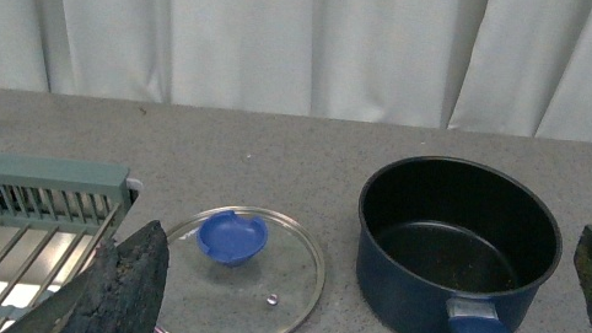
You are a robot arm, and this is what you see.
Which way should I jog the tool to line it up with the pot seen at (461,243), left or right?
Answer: right
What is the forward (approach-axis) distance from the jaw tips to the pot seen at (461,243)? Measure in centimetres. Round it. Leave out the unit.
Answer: 31
